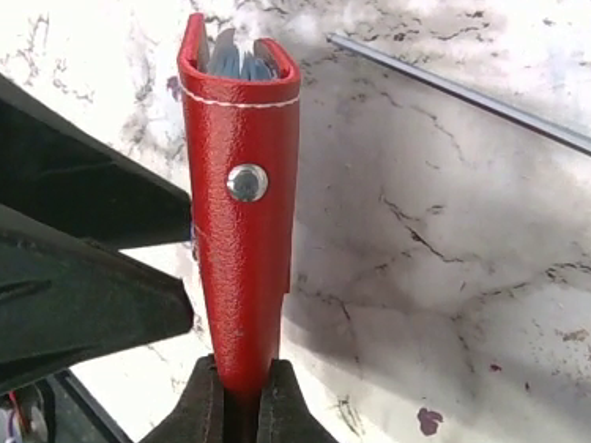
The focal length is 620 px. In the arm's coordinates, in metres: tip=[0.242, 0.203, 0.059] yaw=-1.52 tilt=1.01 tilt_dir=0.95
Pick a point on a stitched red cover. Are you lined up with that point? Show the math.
Stitched red cover: at (240, 122)
Spot straight below the gripper: (388, 324)
Error right in the image: about 0.029 m (measured in the arm's xy plane; from this camera angle, the point appears left of the landing spot)
Error up in the image: about 0.060 m
Image right, in the arm's axes = (cos(yaw), sin(yaw)) = (cos(-1.52), sin(-1.52)) = (0.051, -0.999)
Image up, in the arm's axes = (-sin(yaw), cos(yaw)) = (0.999, 0.051)
Move = error right * image right + error up * image up = 0.029 * (0.051, -0.999) + 0.060 * (0.999, 0.051) = (0.061, -0.026) m
Target = tip + move = (0.242, 0.203) + (0.061, -0.026) = (0.303, 0.177) m
Distance to move = sqrt(0.061^2 + (-0.026)^2) = 0.066 m
Lined up (within 0.02 m)? 0.066 >= 0.02, so no
